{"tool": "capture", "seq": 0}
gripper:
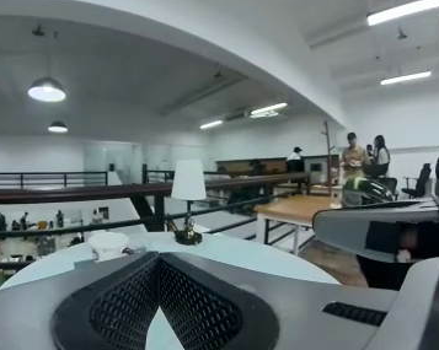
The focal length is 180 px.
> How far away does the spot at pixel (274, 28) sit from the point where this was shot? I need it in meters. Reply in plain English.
Close to 2.38 m.
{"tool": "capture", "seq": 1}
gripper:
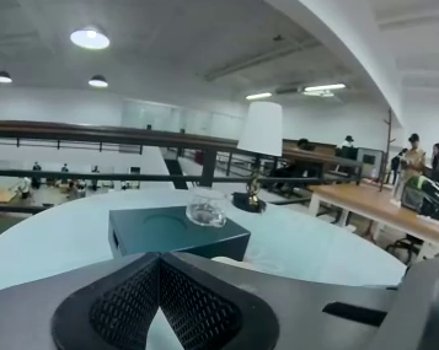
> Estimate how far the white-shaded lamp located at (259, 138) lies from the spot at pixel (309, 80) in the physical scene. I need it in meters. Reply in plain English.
6.14 m
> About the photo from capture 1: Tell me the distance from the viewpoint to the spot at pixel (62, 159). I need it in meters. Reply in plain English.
The spot at pixel (62, 159) sits about 4.18 m away.
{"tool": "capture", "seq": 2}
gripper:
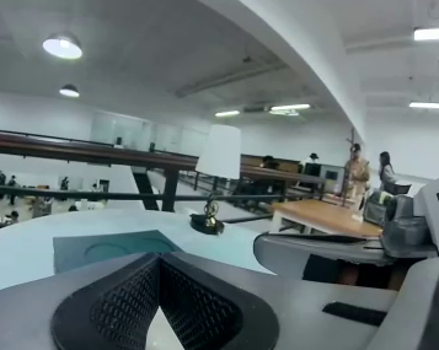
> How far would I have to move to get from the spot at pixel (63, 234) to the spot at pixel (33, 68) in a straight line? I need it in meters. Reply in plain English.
The distance is about 5.60 m.
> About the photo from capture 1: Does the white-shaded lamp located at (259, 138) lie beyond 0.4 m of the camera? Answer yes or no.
Yes.
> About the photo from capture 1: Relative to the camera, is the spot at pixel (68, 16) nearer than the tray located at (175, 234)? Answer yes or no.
No.
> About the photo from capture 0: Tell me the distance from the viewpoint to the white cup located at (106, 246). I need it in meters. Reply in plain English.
Close to 0.37 m.
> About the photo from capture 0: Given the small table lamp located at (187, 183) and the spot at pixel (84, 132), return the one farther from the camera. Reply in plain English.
The spot at pixel (84, 132), I'd say.
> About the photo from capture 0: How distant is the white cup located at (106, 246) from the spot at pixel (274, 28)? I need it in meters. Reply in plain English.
Approximately 3.24 m.
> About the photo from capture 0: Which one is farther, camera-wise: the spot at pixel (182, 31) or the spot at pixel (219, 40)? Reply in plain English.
My answer is the spot at pixel (219, 40).
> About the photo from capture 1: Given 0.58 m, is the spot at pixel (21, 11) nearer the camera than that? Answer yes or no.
No.
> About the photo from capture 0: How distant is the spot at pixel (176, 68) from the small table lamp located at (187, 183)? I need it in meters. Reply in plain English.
roughly 3.76 m
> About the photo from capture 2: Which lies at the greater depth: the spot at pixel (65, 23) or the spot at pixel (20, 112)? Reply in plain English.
My answer is the spot at pixel (20, 112).
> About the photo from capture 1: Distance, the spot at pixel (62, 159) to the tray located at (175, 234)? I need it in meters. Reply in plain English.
It's about 5.97 m.
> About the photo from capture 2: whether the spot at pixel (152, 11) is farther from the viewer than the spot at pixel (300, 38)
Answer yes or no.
Yes.
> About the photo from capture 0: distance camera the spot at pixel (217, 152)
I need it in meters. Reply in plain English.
The depth is 7.55 m.
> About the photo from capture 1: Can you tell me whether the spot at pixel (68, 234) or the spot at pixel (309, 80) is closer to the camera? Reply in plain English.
Should be the spot at pixel (68, 234).
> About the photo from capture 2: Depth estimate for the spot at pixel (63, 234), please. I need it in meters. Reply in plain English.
Around 0.35 m.
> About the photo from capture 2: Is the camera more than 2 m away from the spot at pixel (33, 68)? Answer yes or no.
Yes.
